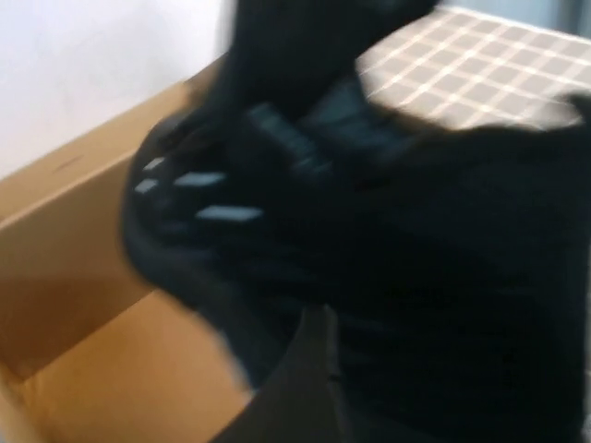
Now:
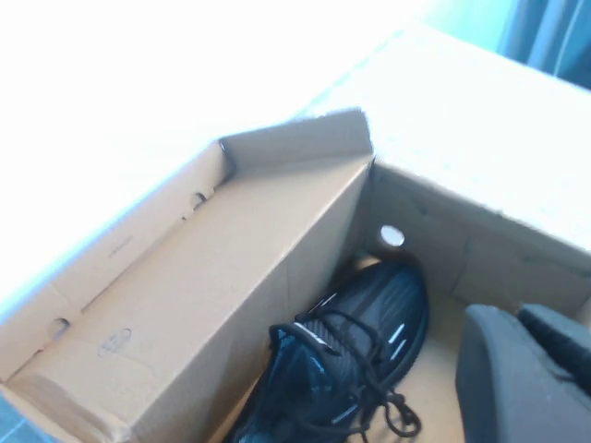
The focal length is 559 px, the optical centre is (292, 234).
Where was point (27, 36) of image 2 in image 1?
out of view
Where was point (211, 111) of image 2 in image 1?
[180, 36]
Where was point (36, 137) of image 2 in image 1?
out of view
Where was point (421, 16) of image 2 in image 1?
out of view
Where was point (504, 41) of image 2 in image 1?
[555, 25]
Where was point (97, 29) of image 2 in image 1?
out of view
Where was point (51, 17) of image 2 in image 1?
out of view
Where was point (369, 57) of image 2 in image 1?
hidden
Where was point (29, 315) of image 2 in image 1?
out of view
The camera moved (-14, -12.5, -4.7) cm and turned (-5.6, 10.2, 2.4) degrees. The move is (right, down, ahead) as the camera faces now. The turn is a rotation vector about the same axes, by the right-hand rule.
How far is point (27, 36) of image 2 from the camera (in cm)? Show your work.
Match in image 1: out of view, so can't triangulate
Depth ≈ 37.3 cm
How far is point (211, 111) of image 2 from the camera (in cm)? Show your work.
Match in image 1: (180, 36)
Lens distortion: small
Corrected for the turn = (180, 36) rotated by (5.6, -10.2, -2.4) degrees = (54, -34)
Shift in x = 54 − 211 = -157 px
Pixels from centre = 54 − 292 = -238 px
Depth = (focal length × move right − pixels from centre × move ahead) / shift = (559 × (-14) − (-238) × (-4.7)) / (-157) = (-7826 − 1118.6) / (-157) = -8944.6 / (-157) = 57.0 cm
